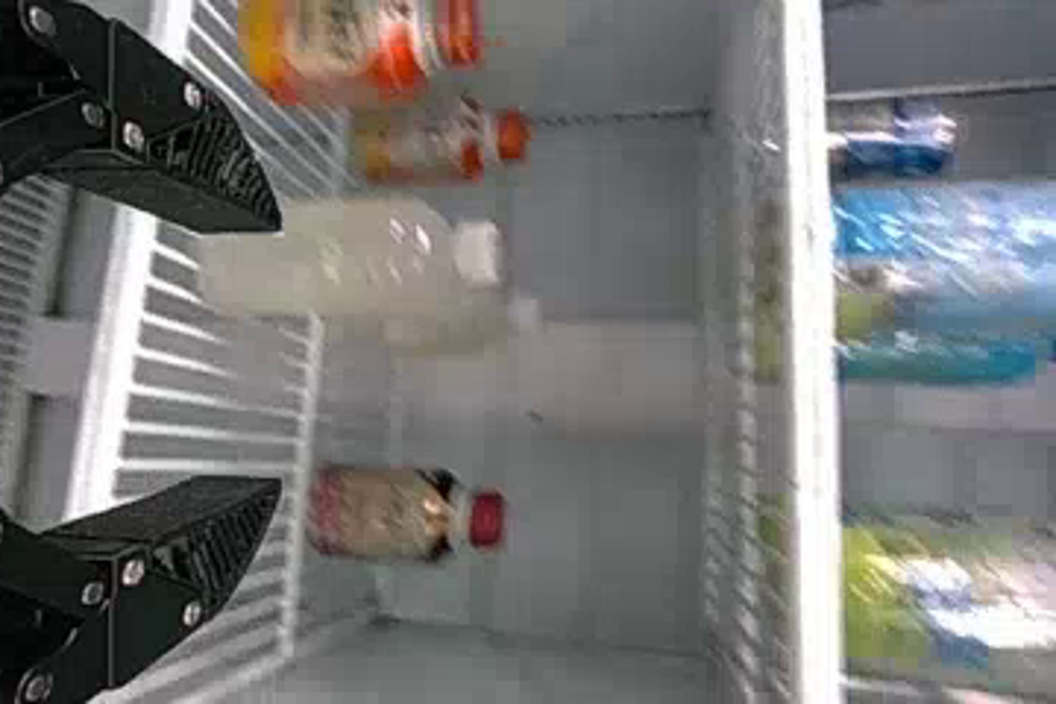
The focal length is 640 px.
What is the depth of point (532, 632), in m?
0.542
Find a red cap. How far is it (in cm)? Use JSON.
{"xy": [485, 535], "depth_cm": 40.5}
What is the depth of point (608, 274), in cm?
58.9
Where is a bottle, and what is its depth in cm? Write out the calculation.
Pixel: (391, 514)
Edges: (309, 510), (502, 519)
Apparent span = sqrt((502 - 309)**2 + (519 - 510)**2) = 193 px
Physical span ~ 12.8 cm
Distance = focal length * physical span / apparent span = 640 * 12.8 / 193 = 42.4 cm
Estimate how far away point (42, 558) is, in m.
0.102
